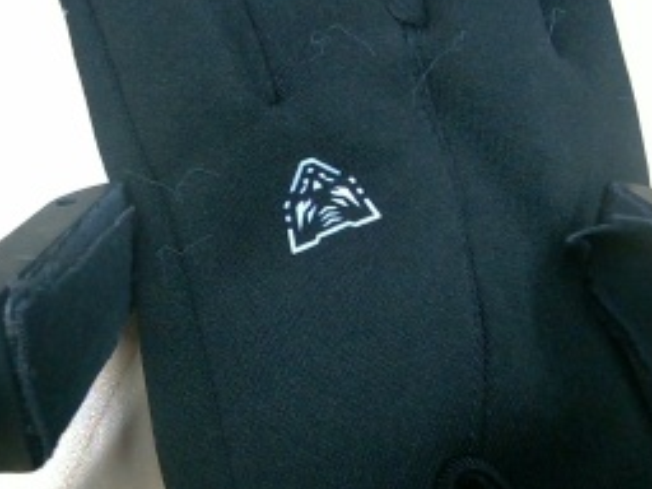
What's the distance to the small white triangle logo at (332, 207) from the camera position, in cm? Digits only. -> 9.8
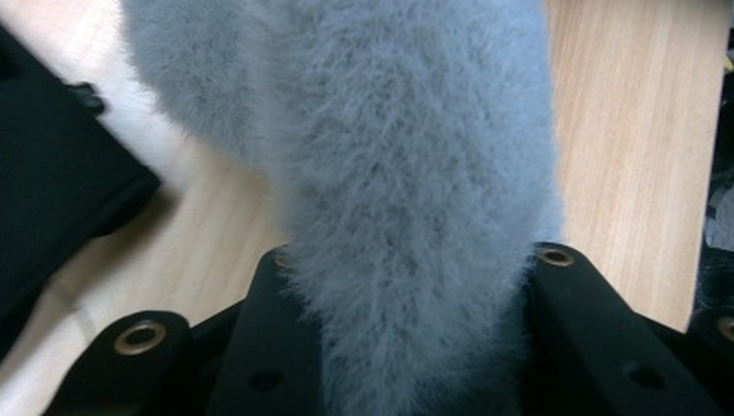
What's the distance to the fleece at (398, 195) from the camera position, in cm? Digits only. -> 6.1
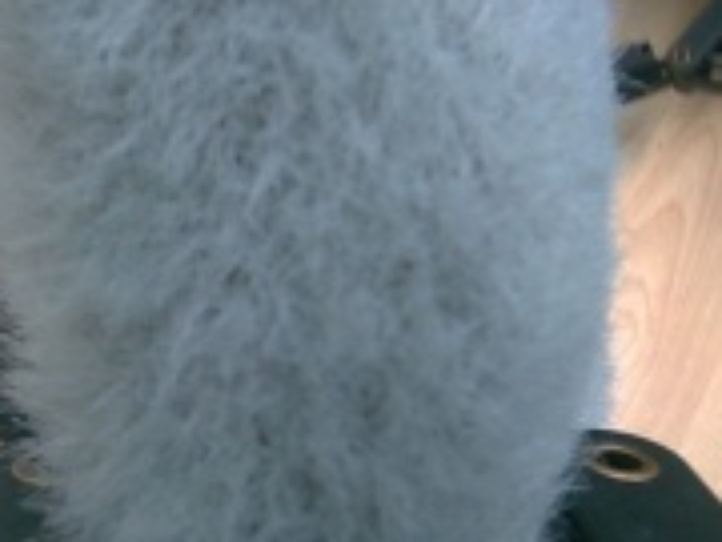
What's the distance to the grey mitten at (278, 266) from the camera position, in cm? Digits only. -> 6.0
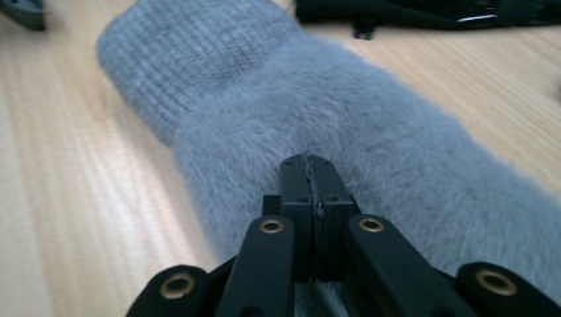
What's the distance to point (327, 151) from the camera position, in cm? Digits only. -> 11.0
